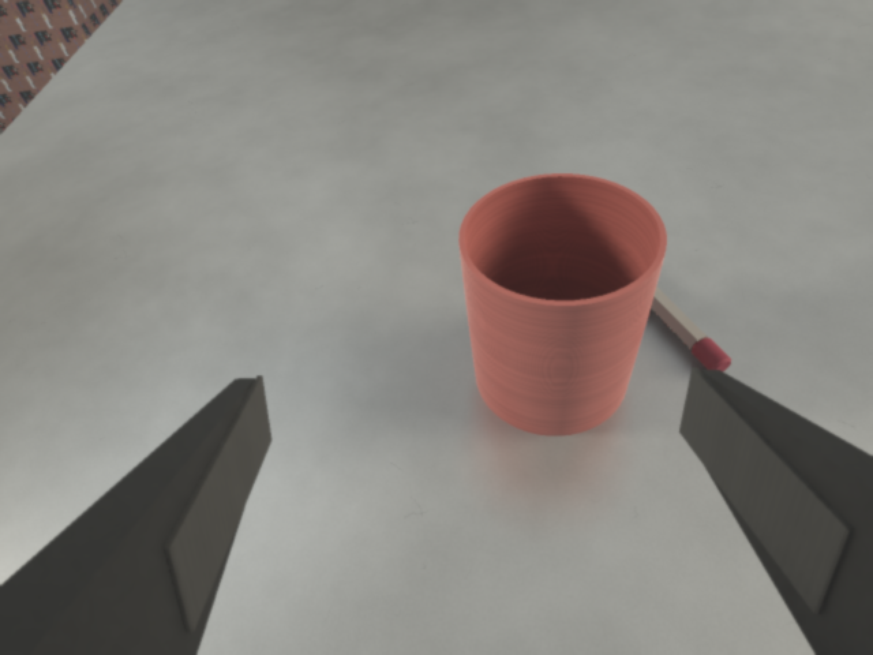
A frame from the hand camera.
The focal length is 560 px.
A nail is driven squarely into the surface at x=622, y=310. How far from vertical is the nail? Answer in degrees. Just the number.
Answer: 90
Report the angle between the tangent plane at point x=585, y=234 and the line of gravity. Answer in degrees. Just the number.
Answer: 1
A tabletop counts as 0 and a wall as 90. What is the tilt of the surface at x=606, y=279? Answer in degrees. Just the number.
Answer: 89
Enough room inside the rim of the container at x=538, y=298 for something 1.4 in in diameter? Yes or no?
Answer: yes
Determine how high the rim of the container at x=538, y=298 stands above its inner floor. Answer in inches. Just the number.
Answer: 2.7
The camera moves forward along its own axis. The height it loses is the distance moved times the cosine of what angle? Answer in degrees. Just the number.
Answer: 42
